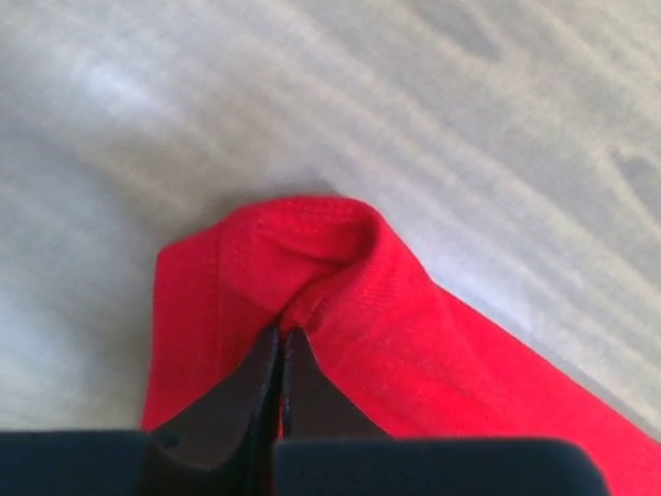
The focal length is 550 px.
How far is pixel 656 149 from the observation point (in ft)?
0.58

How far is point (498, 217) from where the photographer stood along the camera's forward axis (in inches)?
6.54

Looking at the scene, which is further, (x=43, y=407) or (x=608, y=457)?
(x=608, y=457)

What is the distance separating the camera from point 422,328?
159 mm

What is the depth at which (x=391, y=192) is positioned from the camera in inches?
6.14

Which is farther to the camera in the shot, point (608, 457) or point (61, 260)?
point (608, 457)

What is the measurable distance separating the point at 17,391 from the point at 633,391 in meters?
0.20

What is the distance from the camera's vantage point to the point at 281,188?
0.15 metres

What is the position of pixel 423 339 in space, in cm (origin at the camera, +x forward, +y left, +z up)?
(16.0, -2.7, -2.7)

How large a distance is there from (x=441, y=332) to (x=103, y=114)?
4.32 inches

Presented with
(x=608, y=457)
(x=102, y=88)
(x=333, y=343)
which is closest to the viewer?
(x=102, y=88)

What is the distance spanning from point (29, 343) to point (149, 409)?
0.117ft

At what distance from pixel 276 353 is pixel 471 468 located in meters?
0.09

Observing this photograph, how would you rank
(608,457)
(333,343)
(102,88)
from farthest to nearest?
(608,457)
(333,343)
(102,88)

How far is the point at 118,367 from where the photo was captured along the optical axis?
5.65 inches

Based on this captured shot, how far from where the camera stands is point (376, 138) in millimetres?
152

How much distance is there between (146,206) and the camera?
139mm

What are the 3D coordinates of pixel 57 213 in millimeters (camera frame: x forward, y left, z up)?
(134, 69, 9)

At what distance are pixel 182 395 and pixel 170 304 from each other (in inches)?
1.00

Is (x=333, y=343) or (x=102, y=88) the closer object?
(x=102, y=88)

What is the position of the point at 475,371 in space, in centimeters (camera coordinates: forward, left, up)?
(16.7, -4.4, -3.8)

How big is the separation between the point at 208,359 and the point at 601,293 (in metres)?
0.13

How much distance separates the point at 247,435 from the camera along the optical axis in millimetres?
76
